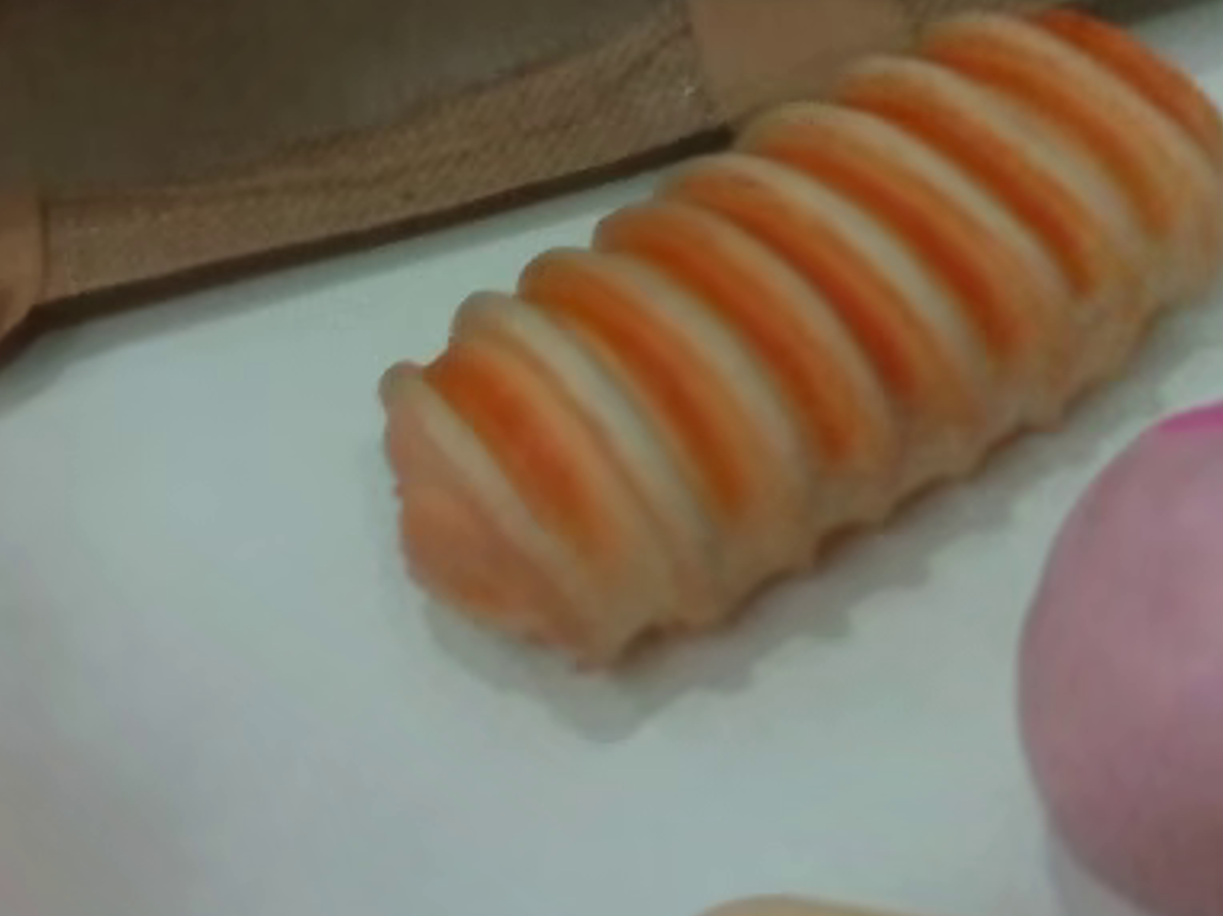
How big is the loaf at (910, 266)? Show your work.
Real span ≈ 14.1 cm
Opposite edges: (414, 569), (1200, 91)
Span in pixels = √((1200 − 414)² + (569 − 91)²) = 920 px
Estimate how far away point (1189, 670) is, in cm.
20.3
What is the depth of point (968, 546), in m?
0.274
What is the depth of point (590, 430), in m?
0.251
